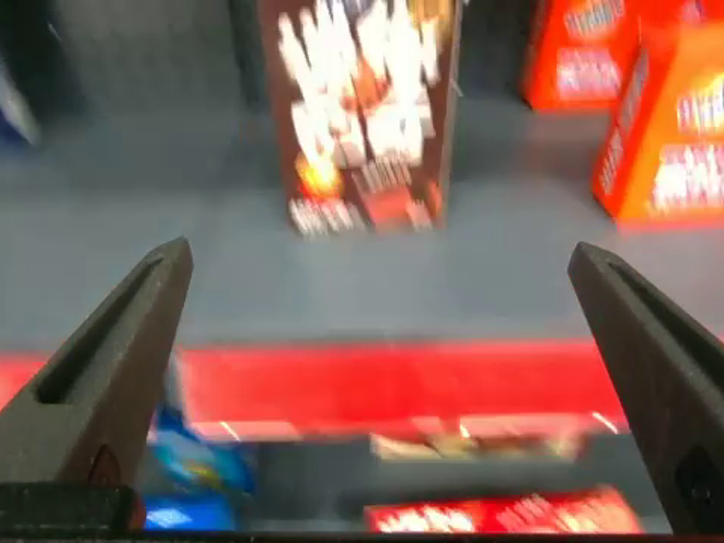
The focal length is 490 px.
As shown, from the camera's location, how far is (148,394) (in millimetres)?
94

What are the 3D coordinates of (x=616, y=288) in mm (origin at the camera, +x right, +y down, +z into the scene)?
(52, 3, 103)

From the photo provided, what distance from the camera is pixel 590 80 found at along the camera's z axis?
401 mm

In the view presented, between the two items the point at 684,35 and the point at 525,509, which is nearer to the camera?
the point at 684,35

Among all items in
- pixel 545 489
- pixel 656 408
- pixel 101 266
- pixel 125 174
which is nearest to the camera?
pixel 656 408

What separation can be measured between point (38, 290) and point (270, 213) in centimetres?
13.5

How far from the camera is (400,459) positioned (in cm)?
55.8

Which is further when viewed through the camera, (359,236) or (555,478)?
(555,478)

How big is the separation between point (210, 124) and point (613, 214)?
0.316 meters

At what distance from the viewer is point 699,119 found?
0.838ft

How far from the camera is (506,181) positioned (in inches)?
12.91

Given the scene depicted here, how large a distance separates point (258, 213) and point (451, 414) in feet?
0.543

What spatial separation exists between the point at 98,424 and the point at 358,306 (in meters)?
0.171

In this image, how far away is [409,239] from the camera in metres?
0.283

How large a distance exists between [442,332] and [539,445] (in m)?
0.403

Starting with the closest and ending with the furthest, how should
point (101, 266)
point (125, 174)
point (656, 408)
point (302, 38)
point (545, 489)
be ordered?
point (656, 408), point (302, 38), point (101, 266), point (125, 174), point (545, 489)

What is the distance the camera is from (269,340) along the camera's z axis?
22.7 centimetres

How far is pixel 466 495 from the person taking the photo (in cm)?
52.6

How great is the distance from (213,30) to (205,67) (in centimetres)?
3.1

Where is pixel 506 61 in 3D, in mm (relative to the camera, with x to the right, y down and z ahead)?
(123, -180, 426)

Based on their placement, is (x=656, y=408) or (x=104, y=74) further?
(x=104, y=74)

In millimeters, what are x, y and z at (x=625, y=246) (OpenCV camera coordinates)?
(143, -14, 274)

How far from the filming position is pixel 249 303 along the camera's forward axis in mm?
247
